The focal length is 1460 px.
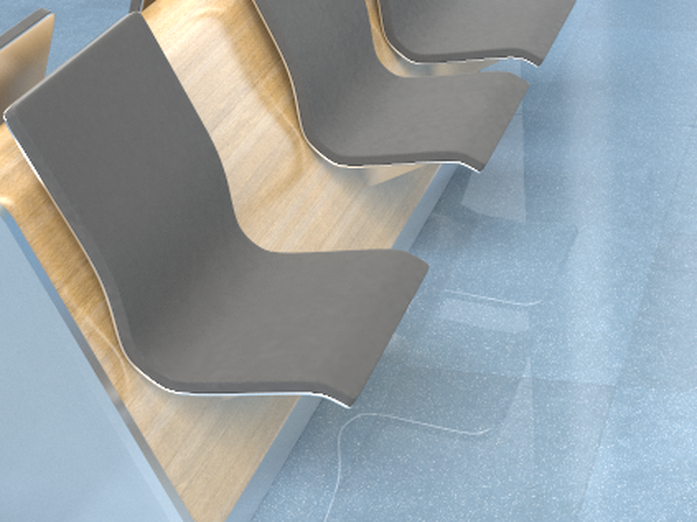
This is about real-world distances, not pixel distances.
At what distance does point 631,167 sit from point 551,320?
0.86 m

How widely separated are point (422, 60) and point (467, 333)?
2.98ft

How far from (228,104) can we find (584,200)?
121cm

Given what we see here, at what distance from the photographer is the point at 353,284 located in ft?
9.38

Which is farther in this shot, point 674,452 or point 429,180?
point 429,180

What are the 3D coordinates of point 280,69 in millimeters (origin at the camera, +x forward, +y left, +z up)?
(3450, 154, 442)

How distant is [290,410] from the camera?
3127 mm

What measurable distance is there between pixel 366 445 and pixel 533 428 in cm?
36

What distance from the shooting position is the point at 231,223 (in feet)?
9.94

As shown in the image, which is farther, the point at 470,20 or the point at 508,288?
the point at 470,20

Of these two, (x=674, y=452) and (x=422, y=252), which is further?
(x=422, y=252)

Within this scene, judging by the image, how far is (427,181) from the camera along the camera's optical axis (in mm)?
4035

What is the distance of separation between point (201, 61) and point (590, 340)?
1076mm

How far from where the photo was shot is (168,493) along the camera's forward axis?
8.82 ft

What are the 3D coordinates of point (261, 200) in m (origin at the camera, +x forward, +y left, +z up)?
(3.23, 0.19, 0.13)

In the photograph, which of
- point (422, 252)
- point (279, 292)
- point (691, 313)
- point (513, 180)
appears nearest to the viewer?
point (279, 292)

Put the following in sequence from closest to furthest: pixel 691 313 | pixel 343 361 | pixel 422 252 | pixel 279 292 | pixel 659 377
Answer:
pixel 343 361 → pixel 279 292 → pixel 659 377 → pixel 691 313 → pixel 422 252

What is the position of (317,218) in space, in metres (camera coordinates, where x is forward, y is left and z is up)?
(3.43, 0.07, 0.10)

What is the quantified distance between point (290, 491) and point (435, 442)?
33cm

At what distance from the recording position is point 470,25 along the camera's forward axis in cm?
413

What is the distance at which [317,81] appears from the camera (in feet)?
11.4

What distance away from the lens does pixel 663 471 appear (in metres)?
2.90

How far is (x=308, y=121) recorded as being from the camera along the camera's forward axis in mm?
3437
